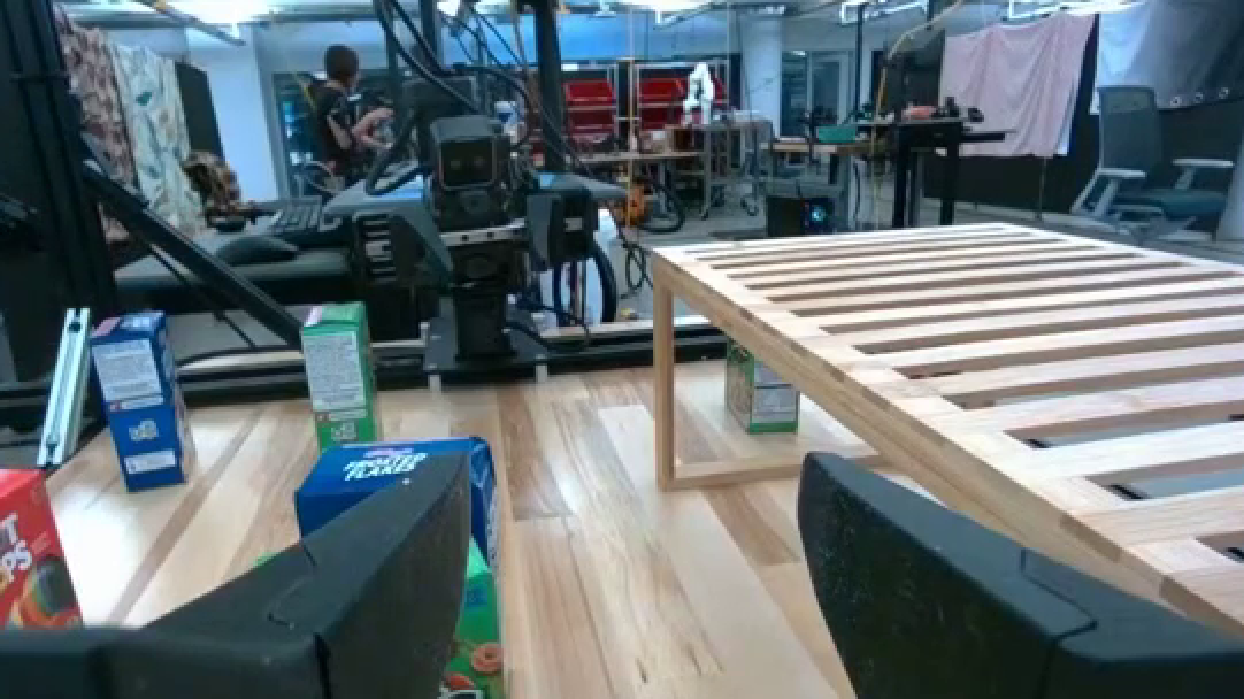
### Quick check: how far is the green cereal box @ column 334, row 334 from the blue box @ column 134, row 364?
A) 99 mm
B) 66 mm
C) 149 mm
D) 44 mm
C

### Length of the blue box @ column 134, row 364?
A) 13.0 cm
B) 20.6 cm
A

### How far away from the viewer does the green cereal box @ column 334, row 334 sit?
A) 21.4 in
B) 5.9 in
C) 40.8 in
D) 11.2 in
A

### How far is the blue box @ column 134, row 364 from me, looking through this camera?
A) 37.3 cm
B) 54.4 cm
B

